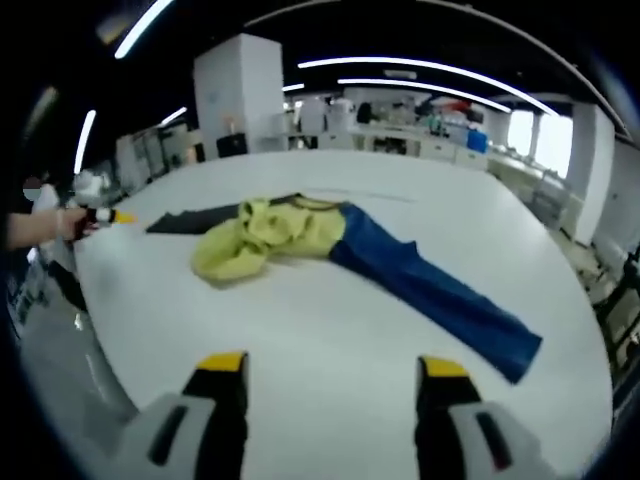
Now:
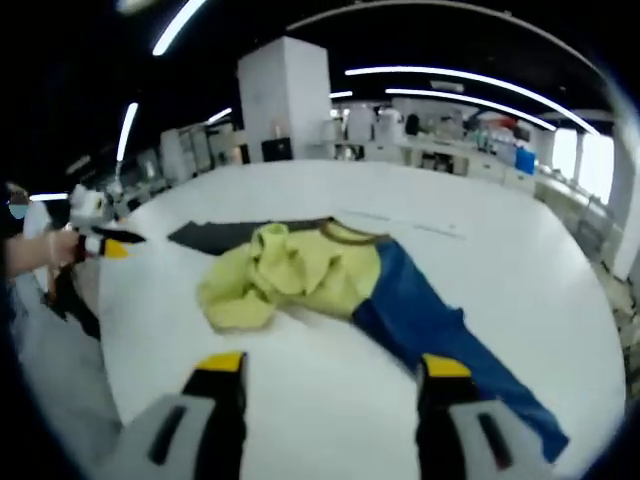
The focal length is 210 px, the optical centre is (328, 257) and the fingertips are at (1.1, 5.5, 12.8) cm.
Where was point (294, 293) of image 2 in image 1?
[281, 243]
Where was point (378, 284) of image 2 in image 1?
[345, 233]
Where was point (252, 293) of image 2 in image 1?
[245, 250]
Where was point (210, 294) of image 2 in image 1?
[207, 258]
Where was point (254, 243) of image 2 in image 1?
[242, 212]
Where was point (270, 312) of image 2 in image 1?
[262, 262]
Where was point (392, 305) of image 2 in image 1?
[359, 245]
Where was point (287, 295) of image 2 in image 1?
[275, 246]
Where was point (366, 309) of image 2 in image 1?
[339, 249]
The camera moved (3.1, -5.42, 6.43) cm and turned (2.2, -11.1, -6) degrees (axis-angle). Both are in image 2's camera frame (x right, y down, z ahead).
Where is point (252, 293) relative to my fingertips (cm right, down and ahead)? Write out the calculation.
In image 1: (245, 250)
Lens distortion: too large to triangulate
Depth ≈ 24.7 cm
Right of the camera ≈ -9.5 cm
Down from the camera ≈ 4.4 cm
Offset = (right, down, depth) - fingertips = (-9.5, 4.4, 24.7) - (1.1, 5.5, 12.8) = (-10.6, -1.1, 11.9) cm
Would closing now pinch that exact spot? no
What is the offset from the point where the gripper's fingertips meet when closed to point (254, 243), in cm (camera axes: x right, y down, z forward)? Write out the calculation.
In image 1: (242, 212)
Lens distortion: too large to triangulate
Depth ≈ 27.4 cm
Right of the camera ≈ -10.2 cm
Down from the camera ≈ -2.0 cm
Offset = (right, down, depth) - fingertips = (-10.2, -2.0, 27.4) - (1.1, 5.5, 12.8) = (-11.3, -7.5, 14.6) cm
Would closing now pinch that exact spot? no
